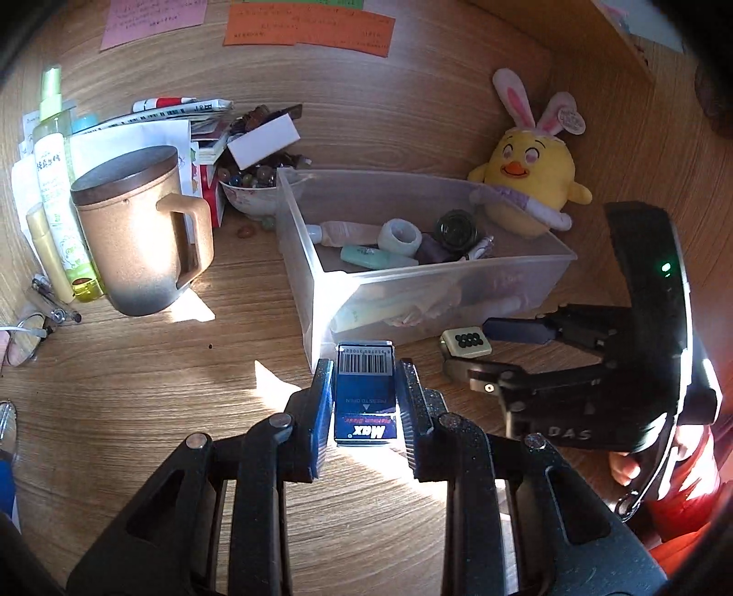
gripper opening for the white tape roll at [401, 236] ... 40 millimetres
